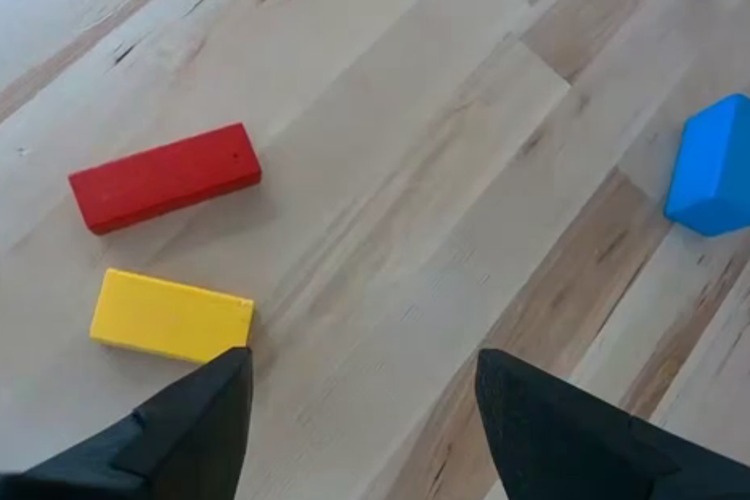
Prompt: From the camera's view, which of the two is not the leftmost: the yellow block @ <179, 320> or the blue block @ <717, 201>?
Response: The blue block.

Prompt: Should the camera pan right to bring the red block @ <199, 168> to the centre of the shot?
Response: No.

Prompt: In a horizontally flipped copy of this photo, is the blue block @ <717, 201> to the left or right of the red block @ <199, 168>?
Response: Left.

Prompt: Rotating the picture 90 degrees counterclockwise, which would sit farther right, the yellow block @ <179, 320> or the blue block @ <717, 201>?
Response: The yellow block.

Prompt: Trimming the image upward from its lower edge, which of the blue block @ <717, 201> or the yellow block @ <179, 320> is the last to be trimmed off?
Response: The blue block.

